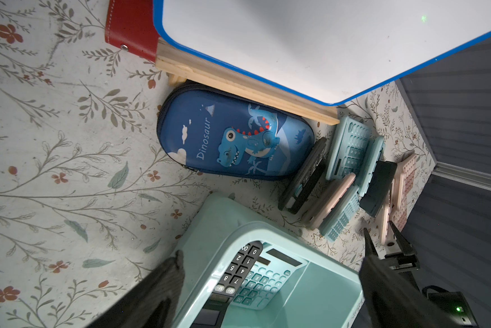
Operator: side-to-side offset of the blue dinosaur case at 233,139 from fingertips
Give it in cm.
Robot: left by 4.7
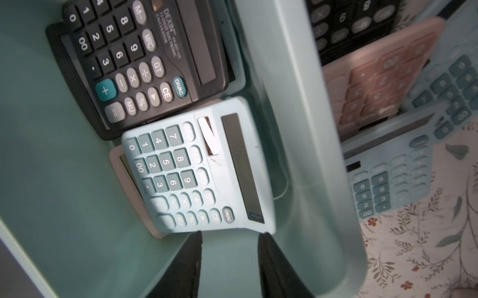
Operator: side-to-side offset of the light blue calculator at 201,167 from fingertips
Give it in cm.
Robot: left by 3.1
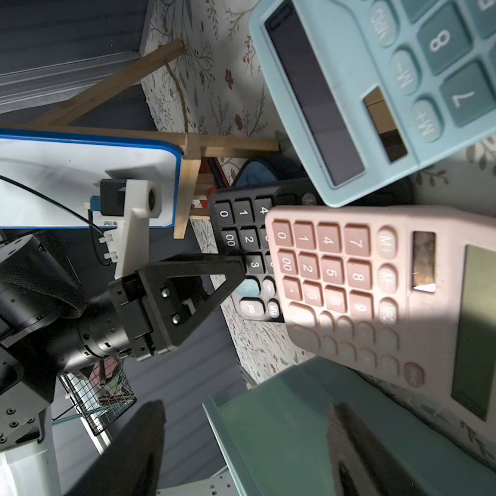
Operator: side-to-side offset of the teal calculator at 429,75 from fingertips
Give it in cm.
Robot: right by 7.2
